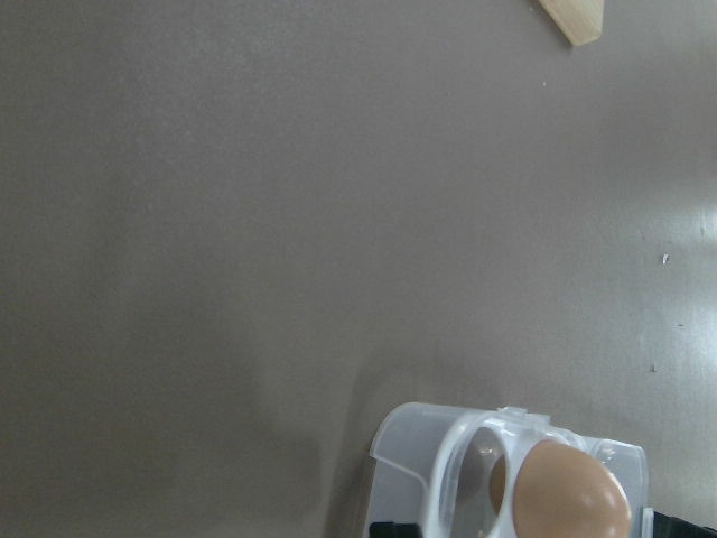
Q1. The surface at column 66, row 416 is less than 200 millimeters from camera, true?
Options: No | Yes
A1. Yes

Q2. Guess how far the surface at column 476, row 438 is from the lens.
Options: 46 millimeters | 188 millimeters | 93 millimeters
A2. 188 millimeters

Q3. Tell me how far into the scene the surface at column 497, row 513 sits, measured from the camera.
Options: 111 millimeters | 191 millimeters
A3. 191 millimeters

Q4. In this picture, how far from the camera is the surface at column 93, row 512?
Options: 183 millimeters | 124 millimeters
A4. 124 millimeters

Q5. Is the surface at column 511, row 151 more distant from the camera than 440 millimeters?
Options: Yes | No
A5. No

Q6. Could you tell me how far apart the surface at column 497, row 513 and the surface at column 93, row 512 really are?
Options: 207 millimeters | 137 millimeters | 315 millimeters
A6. 137 millimeters

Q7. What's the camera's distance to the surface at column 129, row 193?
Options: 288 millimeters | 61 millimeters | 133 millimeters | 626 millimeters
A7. 133 millimeters

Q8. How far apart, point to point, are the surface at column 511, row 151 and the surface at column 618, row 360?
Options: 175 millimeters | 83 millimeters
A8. 175 millimeters

